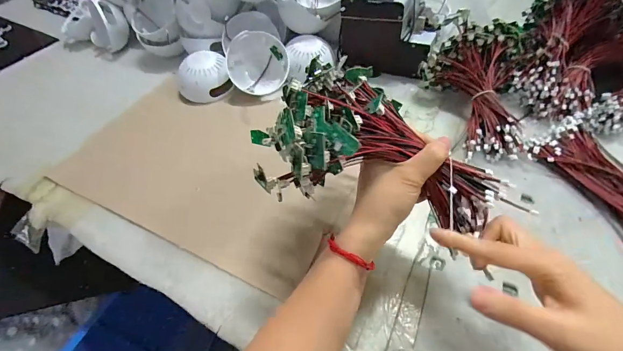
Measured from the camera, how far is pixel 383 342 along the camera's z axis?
353 millimetres

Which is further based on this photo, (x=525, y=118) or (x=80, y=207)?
(x=525, y=118)

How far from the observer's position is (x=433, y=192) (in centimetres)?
31.7

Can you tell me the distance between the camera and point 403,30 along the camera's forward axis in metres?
0.583

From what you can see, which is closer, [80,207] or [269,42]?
[80,207]

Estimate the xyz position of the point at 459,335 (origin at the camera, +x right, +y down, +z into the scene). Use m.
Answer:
(0.158, 0.171, 0.353)

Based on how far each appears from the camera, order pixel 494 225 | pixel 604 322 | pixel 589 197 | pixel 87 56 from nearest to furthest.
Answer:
1. pixel 604 322
2. pixel 494 225
3. pixel 589 197
4. pixel 87 56

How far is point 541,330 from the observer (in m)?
0.216

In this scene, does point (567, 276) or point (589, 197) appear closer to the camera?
point (567, 276)

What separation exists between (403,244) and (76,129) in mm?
706

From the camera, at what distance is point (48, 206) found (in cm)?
48.2

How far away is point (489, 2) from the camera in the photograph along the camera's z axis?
2.552 feet

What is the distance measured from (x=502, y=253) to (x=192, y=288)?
33.4 centimetres

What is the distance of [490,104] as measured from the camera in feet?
1.641

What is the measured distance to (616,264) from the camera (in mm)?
389

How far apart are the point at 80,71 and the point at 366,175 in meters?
0.686

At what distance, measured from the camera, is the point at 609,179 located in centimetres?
43.4

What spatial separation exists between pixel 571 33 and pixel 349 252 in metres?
0.530

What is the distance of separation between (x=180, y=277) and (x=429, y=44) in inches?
21.62

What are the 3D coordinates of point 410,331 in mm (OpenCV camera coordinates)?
(107, 169, 357)

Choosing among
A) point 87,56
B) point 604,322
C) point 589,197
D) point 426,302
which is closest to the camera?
point 604,322

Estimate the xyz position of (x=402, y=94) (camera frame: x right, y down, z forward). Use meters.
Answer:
(0.164, -0.146, 0.597)

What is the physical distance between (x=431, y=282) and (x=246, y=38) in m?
0.509
